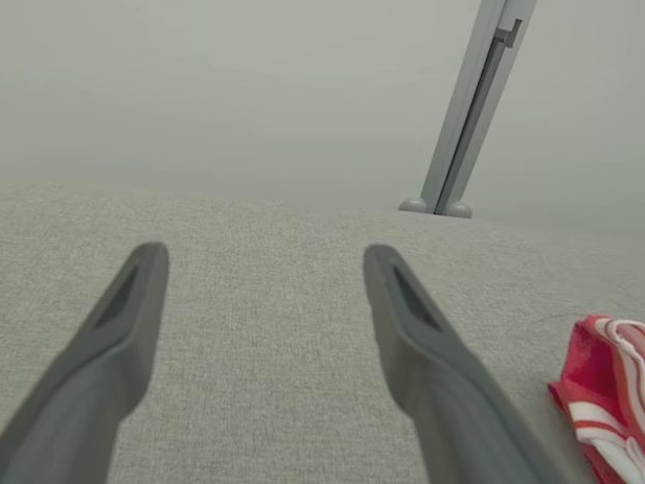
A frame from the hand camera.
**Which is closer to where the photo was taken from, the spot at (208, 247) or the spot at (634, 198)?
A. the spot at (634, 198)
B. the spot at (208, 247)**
B

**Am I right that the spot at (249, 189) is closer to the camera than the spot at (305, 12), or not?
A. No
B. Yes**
A

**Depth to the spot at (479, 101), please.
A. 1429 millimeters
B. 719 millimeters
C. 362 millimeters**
B

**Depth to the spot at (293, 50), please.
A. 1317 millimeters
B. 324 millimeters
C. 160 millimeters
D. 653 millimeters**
D

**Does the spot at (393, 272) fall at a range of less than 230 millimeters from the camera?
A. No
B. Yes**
B

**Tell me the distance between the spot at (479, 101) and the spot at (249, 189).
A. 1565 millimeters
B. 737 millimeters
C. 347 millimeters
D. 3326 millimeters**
C

